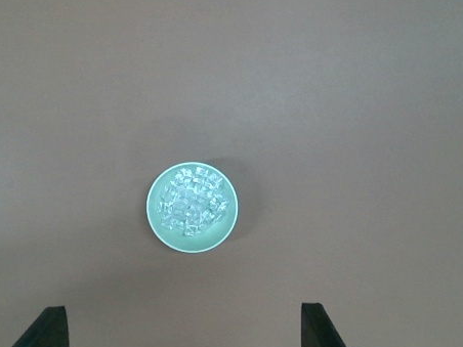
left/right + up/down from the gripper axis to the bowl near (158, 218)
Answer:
Move the gripper 2.6 inches to the left and 2.7 inches down.
